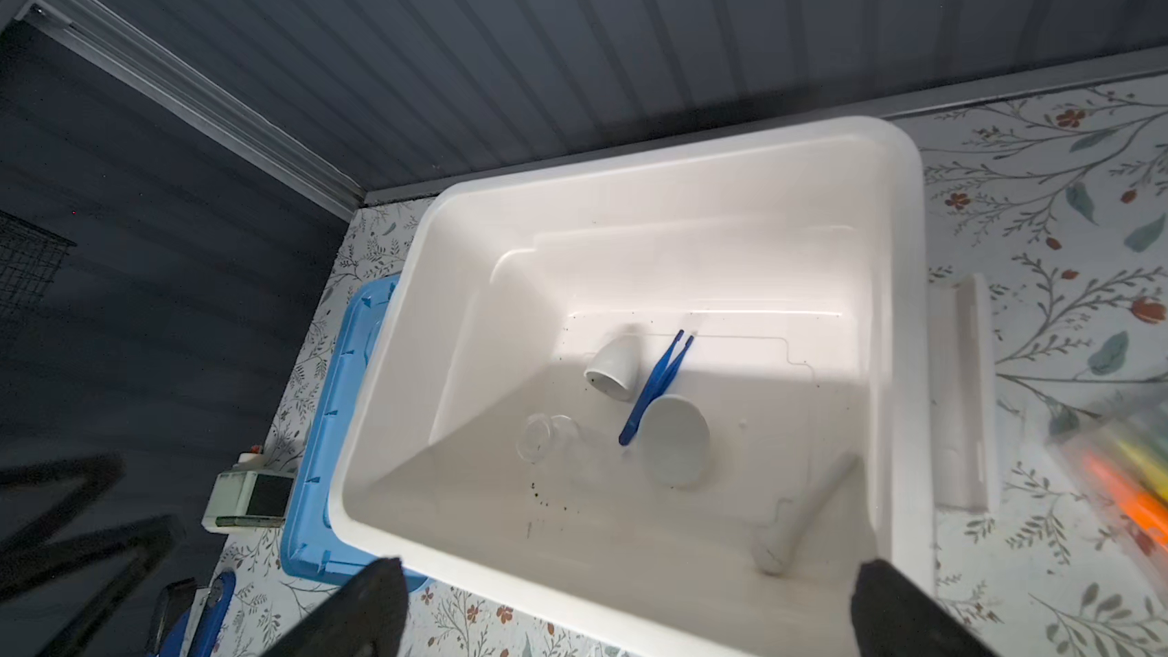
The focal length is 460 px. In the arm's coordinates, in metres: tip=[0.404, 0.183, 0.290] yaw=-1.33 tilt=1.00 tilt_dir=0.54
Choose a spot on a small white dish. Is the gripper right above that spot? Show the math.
Small white dish: pixel (675, 431)
Spot straight below the gripper: (790, 571)
Gap right in the image ≈ -0.078 m
Gap up in the image ≈ 0.101 m
Image right, in the arm's axes = (cos(yaw), sin(yaw)) = (cos(-1.33), sin(-1.33)) = (0.238, -0.971)
Image up, in the arm's axes = (-sin(yaw), cos(yaw)) = (0.971, 0.238)
Move = gap right · image right + gap up · image up = -0.078 · (0.238, -0.971) + 0.101 · (0.971, 0.238) = (0.080, 0.100) m
Target = tip + move = (0.404, 0.183) + (0.080, 0.100) = (0.484, 0.283) m
Length of the move = √(0.080² + 0.100²) = 0.128 m
Lined up (within 0.02 m)? 0.128 ≥ 0.02, so no
